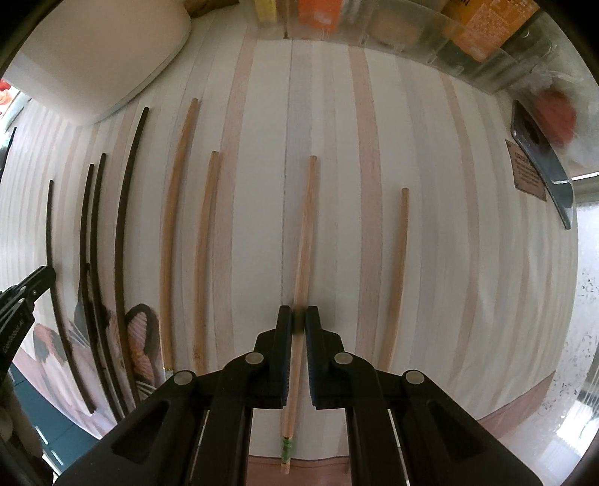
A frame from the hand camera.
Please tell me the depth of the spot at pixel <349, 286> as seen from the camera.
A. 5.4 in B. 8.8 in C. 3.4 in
A.

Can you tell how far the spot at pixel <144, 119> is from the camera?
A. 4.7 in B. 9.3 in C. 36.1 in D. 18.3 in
A.

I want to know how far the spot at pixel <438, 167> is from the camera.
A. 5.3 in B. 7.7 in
A.

